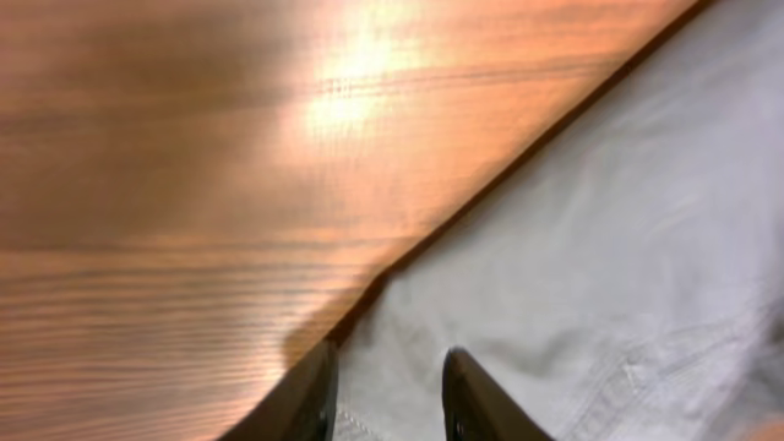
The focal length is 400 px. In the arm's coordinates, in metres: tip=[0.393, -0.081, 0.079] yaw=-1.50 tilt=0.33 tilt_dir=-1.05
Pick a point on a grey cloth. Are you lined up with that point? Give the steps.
Grey cloth: at (600, 282)
Going straight down, the gripper lands at: (333, 237)
Offset right in the image ~ 0.153 m
Offset up in the image ~ -0.042 m
Image right, in the arm's axes = (cos(yaw), sin(yaw)) = (cos(-1.50), sin(-1.50)) = (0.071, -0.997)
Image up, in the arm's axes = (-sin(yaw), cos(yaw)) = (0.997, 0.071)
Move = offset right * image right + offset up * image up = 0.153 * (0.071, -0.997) + (-0.042) * (0.997, 0.071) = (-0.031, -0.156) m
Target = tip + move = (0.393, -0.081) + (-0.031, -0.156) = (0.362, -0.237) m
Distance to move = sqrt((-0.031)**2 + (-0.156)**2) = 0.159 m
Lined up (within 0.02 m)? 0.159 >= 0.02, so no
